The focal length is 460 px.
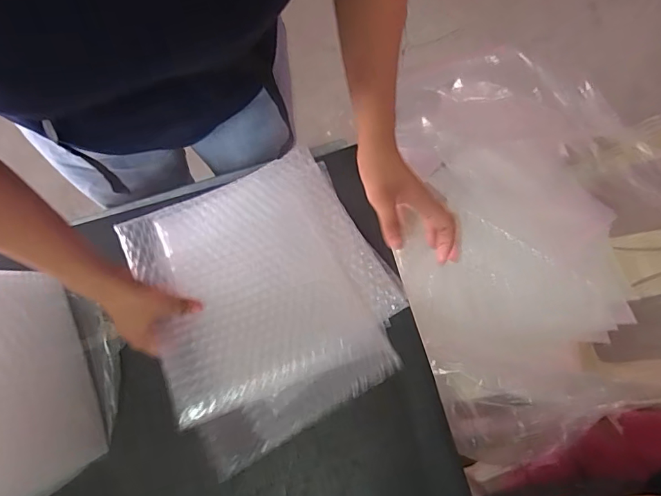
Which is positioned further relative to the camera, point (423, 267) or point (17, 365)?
point (423, 267)

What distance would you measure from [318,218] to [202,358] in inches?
8.64

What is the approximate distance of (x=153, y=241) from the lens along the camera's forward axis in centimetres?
54.9

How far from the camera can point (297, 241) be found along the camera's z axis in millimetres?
565

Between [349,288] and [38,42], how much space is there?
1.261 ft

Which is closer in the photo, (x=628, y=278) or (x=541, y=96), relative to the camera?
(x=541, y=96)

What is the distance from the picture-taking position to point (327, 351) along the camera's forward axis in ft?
1.725

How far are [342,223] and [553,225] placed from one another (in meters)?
0.414

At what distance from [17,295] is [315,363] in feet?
1.199

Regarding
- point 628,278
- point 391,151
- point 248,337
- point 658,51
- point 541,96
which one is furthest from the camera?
point 658,51

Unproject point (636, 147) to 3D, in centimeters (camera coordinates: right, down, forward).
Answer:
(48.4, -15.9, 75.1)

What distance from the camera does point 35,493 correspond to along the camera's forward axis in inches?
18.66

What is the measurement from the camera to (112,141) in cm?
41.7

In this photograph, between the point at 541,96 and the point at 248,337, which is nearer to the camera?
the point at 248,337

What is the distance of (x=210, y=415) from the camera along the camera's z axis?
0.495 m

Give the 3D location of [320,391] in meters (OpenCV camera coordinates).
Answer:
(-0.012, 0.159, 0.511)

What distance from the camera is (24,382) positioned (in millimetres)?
501

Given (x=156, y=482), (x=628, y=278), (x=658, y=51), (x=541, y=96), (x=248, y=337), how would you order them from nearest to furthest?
1. (x=248, y=337)
2. (x=156, y=482)
3. (x=541, y=96)
4. (x=628, y=278)
5. (x=658, y=51)

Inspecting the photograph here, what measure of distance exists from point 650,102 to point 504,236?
101.6 centimetres

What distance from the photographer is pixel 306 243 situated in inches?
22.27

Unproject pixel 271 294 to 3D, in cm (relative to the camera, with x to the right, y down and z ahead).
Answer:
(-7.0, 5.5, 54.5)

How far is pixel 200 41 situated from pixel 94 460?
1.677 ft

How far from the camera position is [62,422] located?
532mm
